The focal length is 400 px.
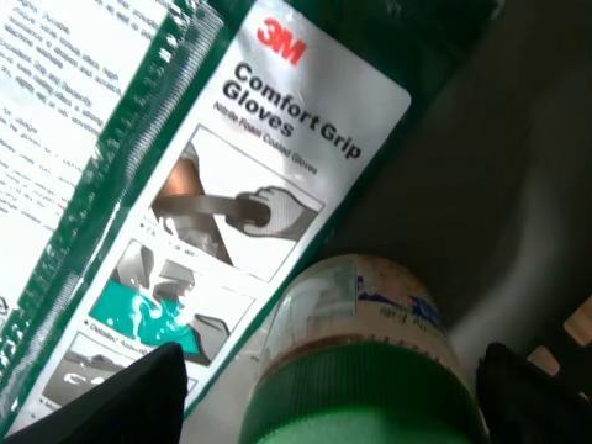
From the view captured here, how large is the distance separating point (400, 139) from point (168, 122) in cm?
7.9

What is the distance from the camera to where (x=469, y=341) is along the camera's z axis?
160 mm

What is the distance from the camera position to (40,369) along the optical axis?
6.78 inches

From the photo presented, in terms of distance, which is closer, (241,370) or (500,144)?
(500,144)

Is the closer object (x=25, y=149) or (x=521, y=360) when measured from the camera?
(x=521, y=360)

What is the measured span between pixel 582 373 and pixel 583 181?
0.217 ft

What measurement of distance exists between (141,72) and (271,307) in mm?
96

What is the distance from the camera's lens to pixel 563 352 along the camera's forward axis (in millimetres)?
135

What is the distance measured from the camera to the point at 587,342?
0.129 meters

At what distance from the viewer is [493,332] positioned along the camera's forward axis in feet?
0.513

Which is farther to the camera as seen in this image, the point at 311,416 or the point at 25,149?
the point at 25,149

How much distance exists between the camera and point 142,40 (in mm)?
130

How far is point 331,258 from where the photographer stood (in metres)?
0.149

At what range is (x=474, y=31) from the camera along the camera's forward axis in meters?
0.126

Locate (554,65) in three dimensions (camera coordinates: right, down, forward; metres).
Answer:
(0.086, -0.052, 0.125)

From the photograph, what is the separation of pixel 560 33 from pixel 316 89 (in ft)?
0.267

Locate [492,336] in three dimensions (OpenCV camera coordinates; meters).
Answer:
(0.080, 0.047, 0.157)

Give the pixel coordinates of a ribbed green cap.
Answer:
[365,401]

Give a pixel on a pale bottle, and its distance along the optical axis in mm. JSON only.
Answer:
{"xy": [359, 302], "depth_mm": 102}
